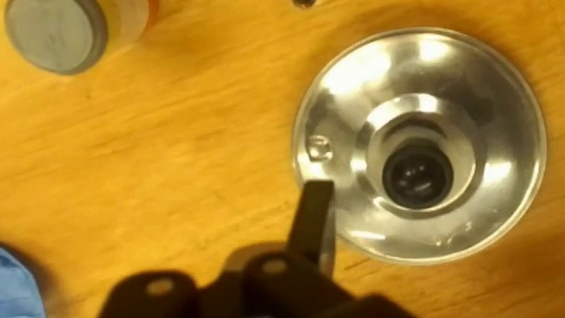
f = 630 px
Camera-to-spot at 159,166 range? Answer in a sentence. The spot at 159,166 is at a depth of 0.262 m.
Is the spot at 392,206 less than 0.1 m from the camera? no
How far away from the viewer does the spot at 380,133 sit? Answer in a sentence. The spot at 380,133 appears at a camera distance of 0.226 m.
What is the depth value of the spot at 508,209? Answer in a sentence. In camera coordinates, the spot at 508,209 has a depth of 0.233 m.
